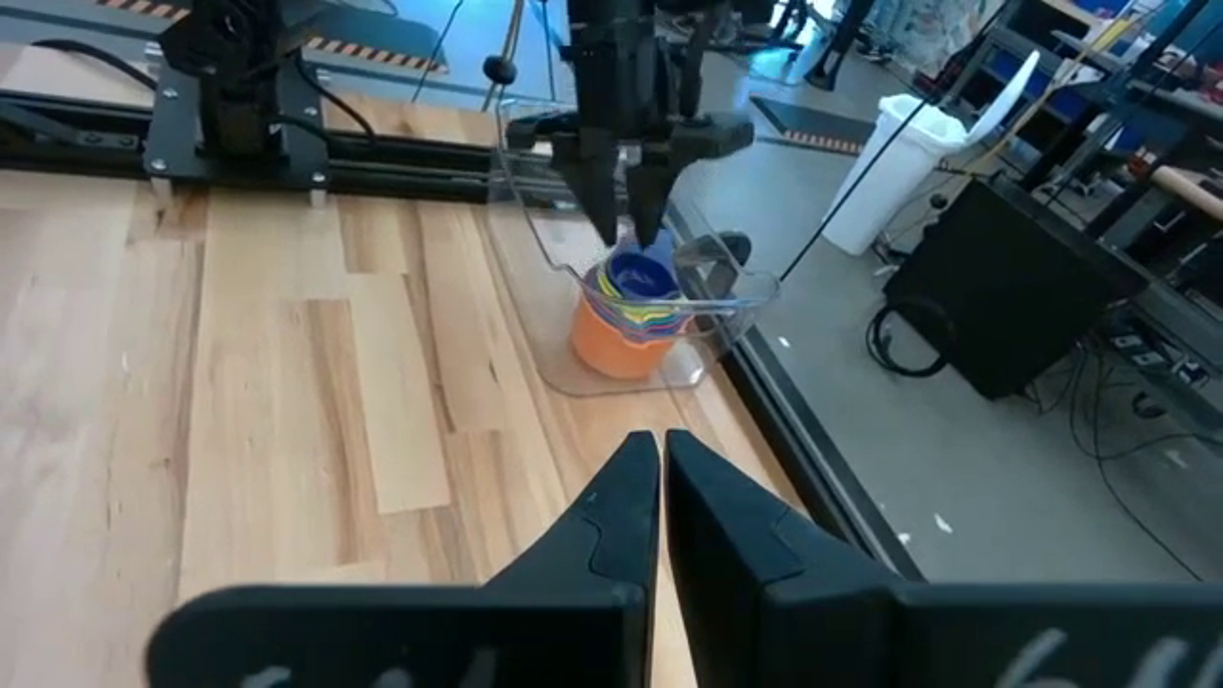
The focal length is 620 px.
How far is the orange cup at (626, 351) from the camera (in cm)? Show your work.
Actual size ≈ 7.3 cm
Opposite edges: (571, 325), (657, 366)
Size in the image = √((657 - 571)² + (366 - 325)²) = 95 px
Depth = focal length · actual size / size in the image = 620 · 7.3 / 95 = 47.6 cm
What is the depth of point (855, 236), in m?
2.775
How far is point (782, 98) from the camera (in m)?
4.058
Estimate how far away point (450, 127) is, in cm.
67.1
